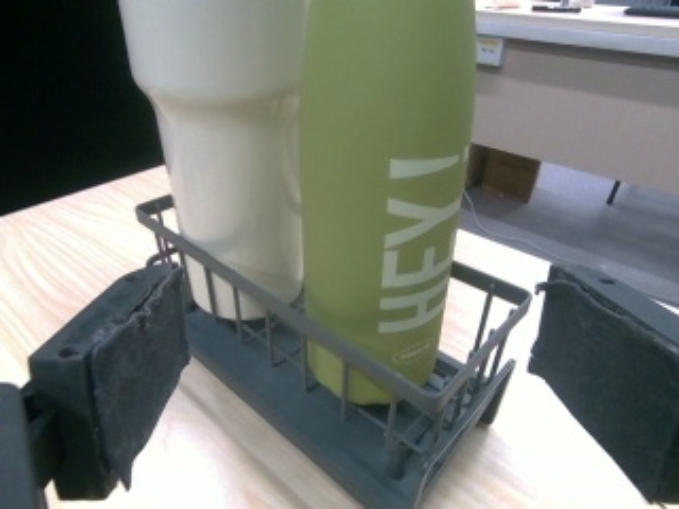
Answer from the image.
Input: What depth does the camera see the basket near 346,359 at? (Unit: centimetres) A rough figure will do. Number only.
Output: 20
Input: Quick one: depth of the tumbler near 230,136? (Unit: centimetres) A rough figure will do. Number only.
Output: 22
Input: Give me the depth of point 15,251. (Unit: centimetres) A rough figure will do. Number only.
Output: 43
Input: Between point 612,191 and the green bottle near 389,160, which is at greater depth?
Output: point 612,191
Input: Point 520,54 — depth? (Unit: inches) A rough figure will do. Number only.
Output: 57
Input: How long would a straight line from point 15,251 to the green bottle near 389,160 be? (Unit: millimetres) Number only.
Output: 423
